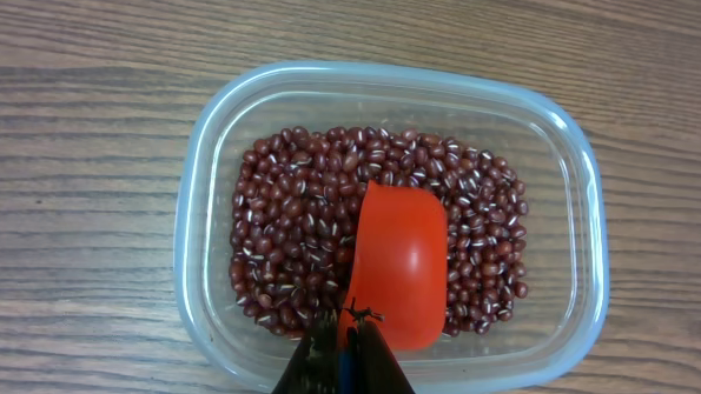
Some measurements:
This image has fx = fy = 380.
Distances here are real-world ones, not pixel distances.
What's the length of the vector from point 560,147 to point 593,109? 122 millimetres
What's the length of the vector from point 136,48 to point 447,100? 164 millimetres
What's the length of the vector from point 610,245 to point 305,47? 219 millimetres
